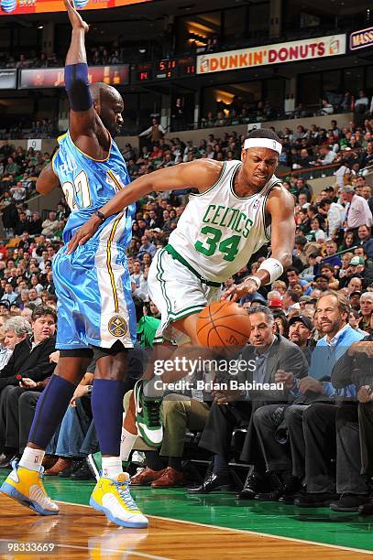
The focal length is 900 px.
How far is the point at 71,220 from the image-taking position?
4887 mm

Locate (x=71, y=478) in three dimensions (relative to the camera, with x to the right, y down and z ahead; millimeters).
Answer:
(-961, 1651, 7500)

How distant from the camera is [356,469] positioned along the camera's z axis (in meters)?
5.31

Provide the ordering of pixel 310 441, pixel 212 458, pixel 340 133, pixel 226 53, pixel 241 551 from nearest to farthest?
pixel 241 551
pixel 310 441
pixel 212 458
pixel 340 133
pixel 226 53

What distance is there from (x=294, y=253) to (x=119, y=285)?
29.9 ft

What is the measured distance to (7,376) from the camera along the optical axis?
28.0ft

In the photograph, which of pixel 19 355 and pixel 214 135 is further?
pixel 214 135

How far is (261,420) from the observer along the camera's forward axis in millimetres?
6059

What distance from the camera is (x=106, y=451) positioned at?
14.6ft

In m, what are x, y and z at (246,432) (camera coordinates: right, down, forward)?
(0.43, 1.08, 6.35)

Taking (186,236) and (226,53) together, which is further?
(226,53)

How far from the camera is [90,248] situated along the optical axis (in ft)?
15.4

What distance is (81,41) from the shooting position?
15.4ft

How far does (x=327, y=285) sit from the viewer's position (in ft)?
34.4

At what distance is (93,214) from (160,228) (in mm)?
15029

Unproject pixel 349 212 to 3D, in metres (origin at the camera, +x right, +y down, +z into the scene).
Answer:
(2.57, -1.06, 14.20)

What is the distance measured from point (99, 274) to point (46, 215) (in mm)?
21793

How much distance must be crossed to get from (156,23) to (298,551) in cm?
3172

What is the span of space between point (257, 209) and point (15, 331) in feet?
14.6

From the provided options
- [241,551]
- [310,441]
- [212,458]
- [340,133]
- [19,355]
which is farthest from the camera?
[340,133]

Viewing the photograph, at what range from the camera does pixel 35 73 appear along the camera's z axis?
3334cm

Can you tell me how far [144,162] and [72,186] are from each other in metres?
23.0

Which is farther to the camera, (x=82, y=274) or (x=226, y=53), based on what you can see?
(x=226, y=53)
